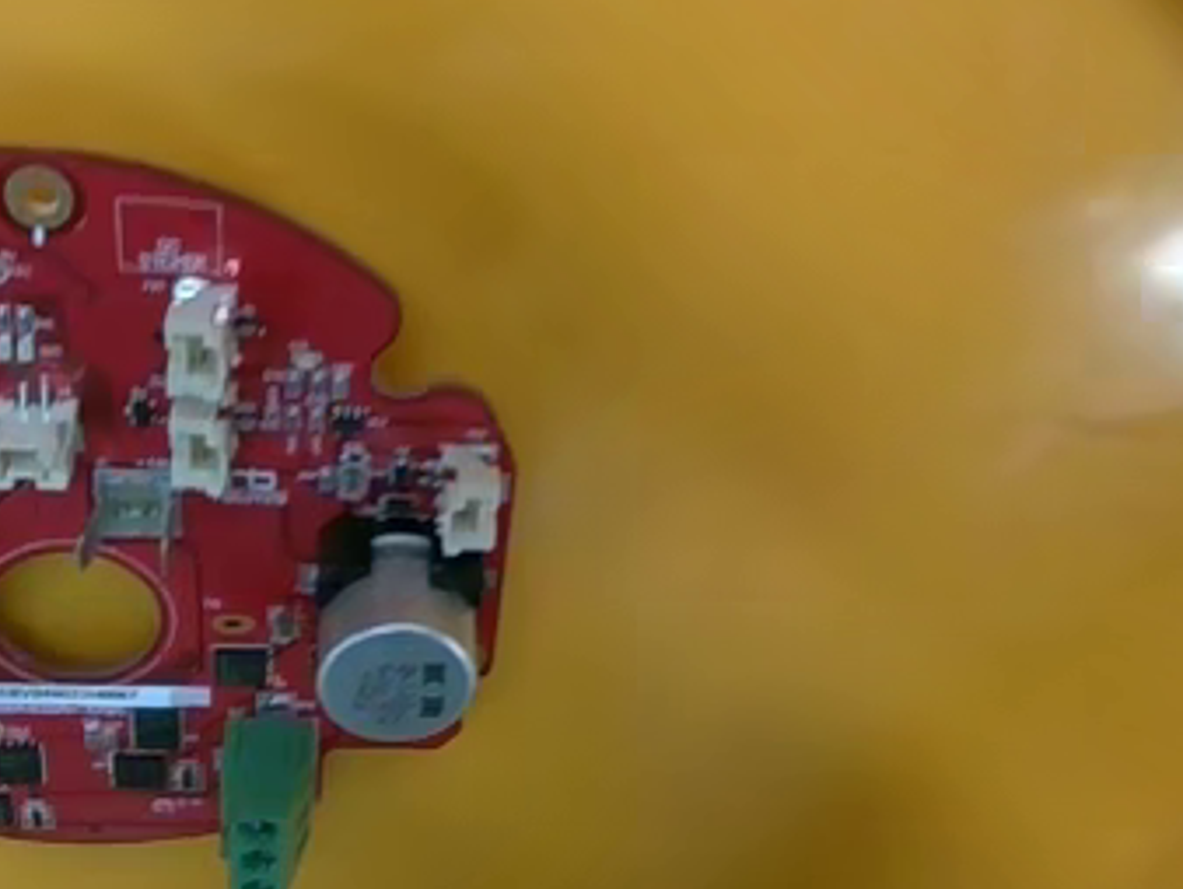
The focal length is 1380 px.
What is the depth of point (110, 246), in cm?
12.4
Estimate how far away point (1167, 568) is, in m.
0.17
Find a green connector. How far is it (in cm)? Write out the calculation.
Location: (267, 778)
Opposite edges: (222, 808), (309, 808)
Apparent size = 309 - 222 = 87 px
Physical size ≈ 1.0 cm
Depth = focal length × physical size / apparent size = 1380 × 1.0 / 87 = 15.9 cm
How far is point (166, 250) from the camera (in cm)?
12.5
